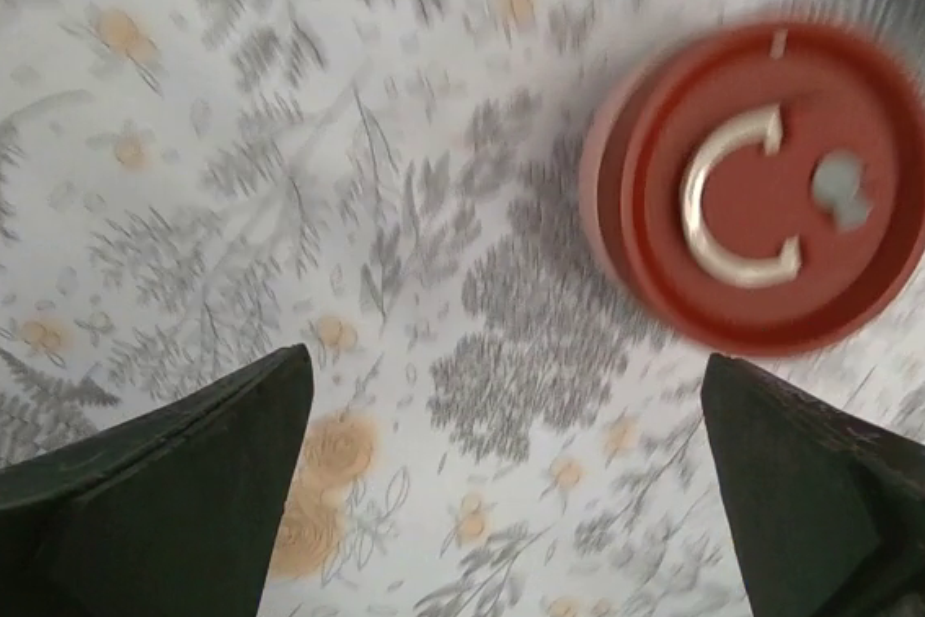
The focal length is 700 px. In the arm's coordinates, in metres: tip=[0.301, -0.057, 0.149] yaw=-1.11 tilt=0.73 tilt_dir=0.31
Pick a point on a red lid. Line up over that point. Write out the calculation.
Red lid: at (805, 82)
Where the gripper would land: (466, 280)
Gap right in the picture ≈ 0.105 m
Gap up in the picture ≈ 0.072 m
Picture right, in the arm's axes = (cos(yaw), sin(yaw)) = (cos(-1.11), sin(-1.11)) = (0.445, -0.896)
Picture up, in the arm's axes = (-sin(yaw), cos(yaw)) = (0.896, 0.445)
Move = gap right × picture right + gap up × picture up = 0.105 × (0.445, -0.896) + 0.072 × (0.896, 0.445) = (0.111, -0.062) m
Target = tip + move = (0.301, -0.057) + (0.111, -0.062) = (0.412, -0.119) m
Length of the move = √(0.111² + (-0.062)²) = 0.127 m
Lined up before the move (within 0.02 m)? 0.127 ≥ 0.02, so no
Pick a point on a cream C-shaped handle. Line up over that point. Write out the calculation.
Cream C-shaped handle: at (756, 128)
Where the gripper would land: (466, 280)
Gap right in the picture ≈ 0.088 m
Gap up in the picture ≈ 0.057 m
Picture right, in the arm's axes = (cos(yaw), sin(yaw)) = (cos(-1.11), sin(-1.11)) = (0.445, -0.896)
Picture up, in the arm's axes = (-sin(yaw), cos(yaw)) = (0.896, 0.445)
Move = gap right × picture right + gap up × picture up = 0.088 × (0.445, -0.896) + 0.057 × (0.896, 0.445) = (0.090, -0.053) m
Target = tip + move = (0.301, -0.057) + (0.090, -0.053) = (0.391, -0.110) m
Length of the move = √(0.090² + (-0.053)²) = 0.104 m
Lined up before the move (within 0.02 m)? 0.104 ≥ 0.02, so no
